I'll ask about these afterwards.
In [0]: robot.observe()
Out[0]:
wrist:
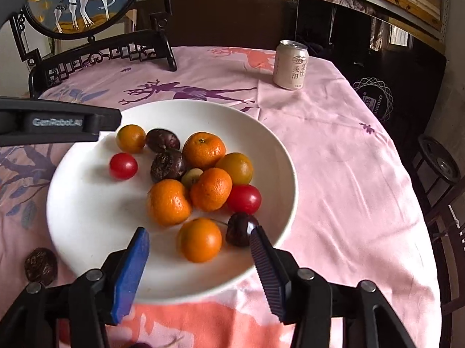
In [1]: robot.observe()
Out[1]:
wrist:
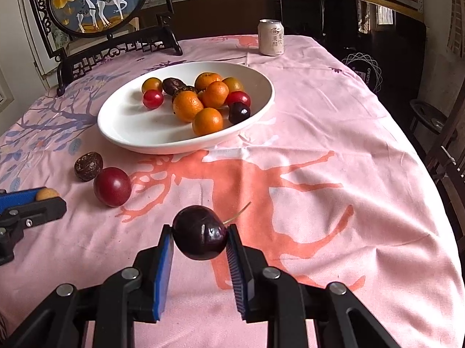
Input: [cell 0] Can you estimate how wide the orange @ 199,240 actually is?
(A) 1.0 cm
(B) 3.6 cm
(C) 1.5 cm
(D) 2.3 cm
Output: (B)
